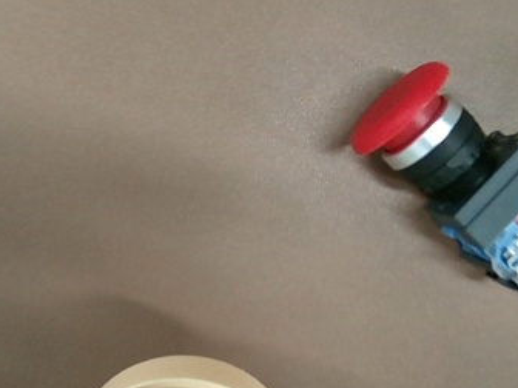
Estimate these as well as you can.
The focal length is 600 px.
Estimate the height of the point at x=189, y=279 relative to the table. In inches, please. around 0.0 in
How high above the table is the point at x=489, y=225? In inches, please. around 1.1 in
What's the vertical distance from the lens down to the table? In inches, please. around 8.4 in
